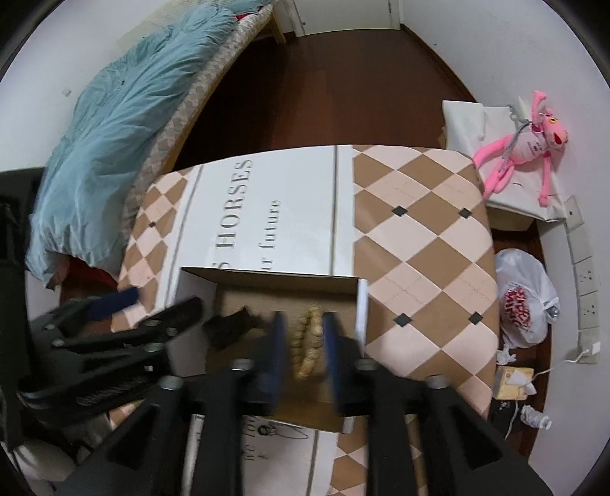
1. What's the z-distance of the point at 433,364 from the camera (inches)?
The depth is 7.5 in.
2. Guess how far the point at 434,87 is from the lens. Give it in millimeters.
It's about 856 mm away.
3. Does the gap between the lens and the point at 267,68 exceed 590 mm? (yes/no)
Yes
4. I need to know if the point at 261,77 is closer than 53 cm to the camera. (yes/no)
No
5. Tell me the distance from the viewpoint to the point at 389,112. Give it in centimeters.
It's roughly 85.4 cm from the lens.
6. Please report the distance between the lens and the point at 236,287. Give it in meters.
Close to 0.265 m.
